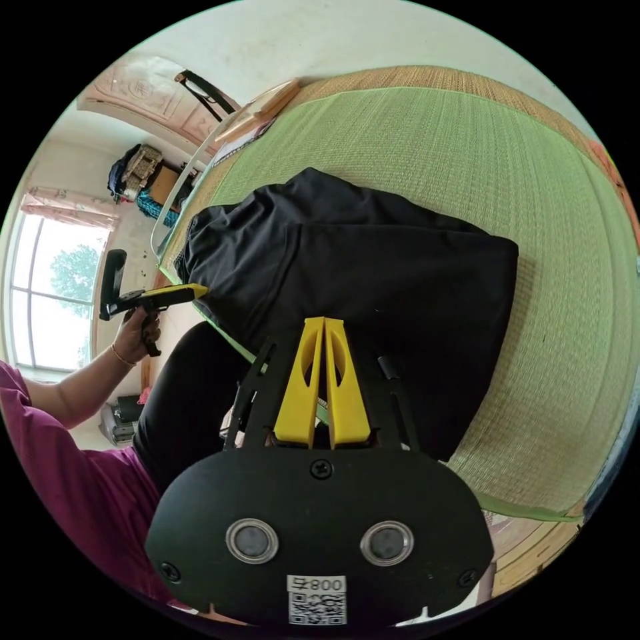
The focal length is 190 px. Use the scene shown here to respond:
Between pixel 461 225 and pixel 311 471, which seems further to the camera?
pixel 461 225

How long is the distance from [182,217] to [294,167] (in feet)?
2.649

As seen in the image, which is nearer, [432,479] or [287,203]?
[432,479]

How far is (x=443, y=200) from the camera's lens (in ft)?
0.694

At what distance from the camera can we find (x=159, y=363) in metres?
2.594

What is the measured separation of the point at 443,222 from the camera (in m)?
0.190

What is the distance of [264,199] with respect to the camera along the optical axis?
323 mm

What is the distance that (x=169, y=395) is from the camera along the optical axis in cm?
30.8

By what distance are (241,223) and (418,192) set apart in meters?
0.354

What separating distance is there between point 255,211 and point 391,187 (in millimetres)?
272

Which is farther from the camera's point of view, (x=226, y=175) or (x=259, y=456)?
(x=226, y=175)

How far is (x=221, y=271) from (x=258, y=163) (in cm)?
43.9

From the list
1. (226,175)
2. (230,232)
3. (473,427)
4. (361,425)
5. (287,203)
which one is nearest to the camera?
(361,425)

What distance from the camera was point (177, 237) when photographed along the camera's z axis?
2.310 feet

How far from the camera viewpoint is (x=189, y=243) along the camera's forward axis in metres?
0.446

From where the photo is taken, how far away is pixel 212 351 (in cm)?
40.9

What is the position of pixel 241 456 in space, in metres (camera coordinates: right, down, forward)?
(-0.025, 0.040, 0.045)

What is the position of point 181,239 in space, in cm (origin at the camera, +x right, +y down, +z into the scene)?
(-66.7, -39.4, 66.6)

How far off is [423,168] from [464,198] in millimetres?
93

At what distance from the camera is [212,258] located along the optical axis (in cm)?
38.4

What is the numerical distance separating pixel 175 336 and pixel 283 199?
2916mm

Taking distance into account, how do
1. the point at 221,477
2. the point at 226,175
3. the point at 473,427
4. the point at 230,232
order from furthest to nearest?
the point at 226,175 → the point at 230,232 → the point at 473,427 → the point at 221,477

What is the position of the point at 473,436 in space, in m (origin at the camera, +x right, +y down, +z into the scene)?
(0.190, 0.142, 0.166)
